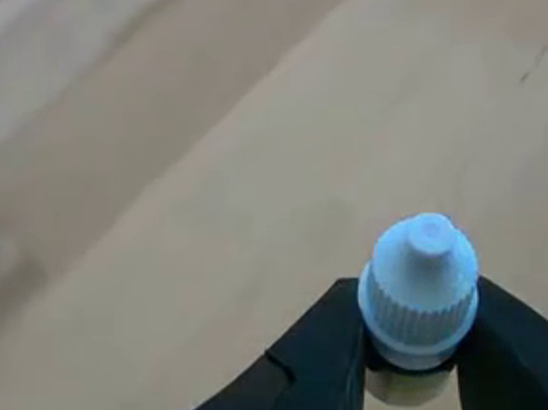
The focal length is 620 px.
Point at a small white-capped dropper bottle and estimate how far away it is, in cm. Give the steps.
Pixel: (418, 296)
Edges: (361, 308), (476, 308)
Size in pixels = 476 - 361 = 115 px
Physical size ≈ 1.7 cm
Depth = focal length × physical size / size in pixels = 620 × 1.7 / 115 = 9.2 cm
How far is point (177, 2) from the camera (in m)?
0.235
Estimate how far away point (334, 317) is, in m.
0.086
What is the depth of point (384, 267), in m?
0.089
